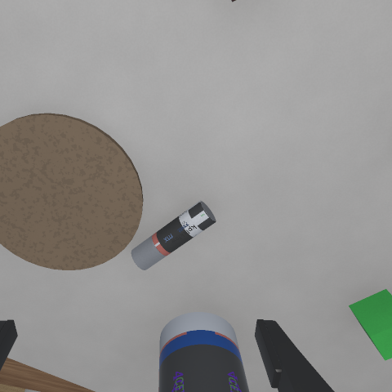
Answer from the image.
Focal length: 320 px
gripper line to the coaster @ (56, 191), vertical (wrist cam) (millimetres; count down as positive)	-19
the battery @ (173, 235) offset from gripper (L/R) (millimetres; positive means right)	+16
the coaster left/right of gripper	left
the cube left-right offset from the jaws (millimetres; count right as positive)	+138
gripper advance to level with the coaster (millimetres)	75
fingers to the battery @ (173, 235) forward along the gripper's axis (millimetres)	65
